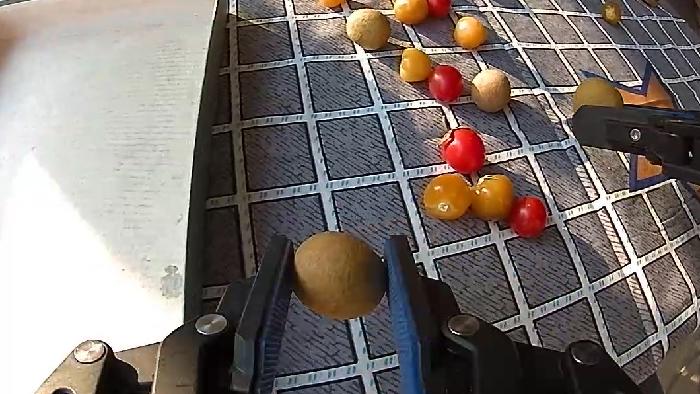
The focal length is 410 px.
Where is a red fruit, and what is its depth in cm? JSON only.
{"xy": [461, 145], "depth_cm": 19.5}
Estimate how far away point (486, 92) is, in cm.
21.9
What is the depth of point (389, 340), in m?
0.155
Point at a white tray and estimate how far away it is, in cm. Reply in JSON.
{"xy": [39, 220], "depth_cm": 16.2}
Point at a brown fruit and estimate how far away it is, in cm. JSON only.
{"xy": [340, 279], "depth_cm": 10.3}
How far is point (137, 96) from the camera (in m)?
0.213
